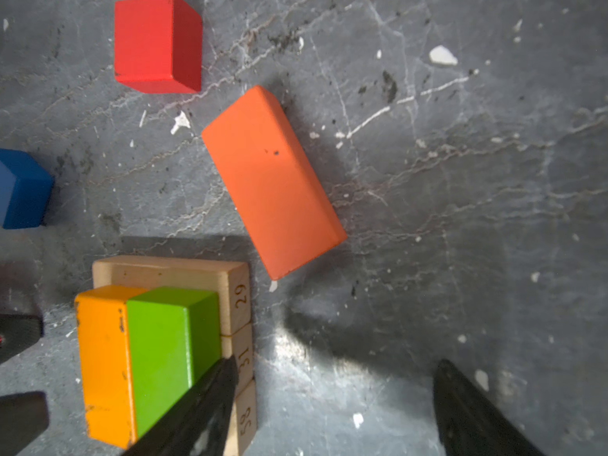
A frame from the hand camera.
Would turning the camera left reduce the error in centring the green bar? yes
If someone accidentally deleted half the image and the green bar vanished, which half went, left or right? left
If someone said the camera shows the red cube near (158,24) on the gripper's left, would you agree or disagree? agree
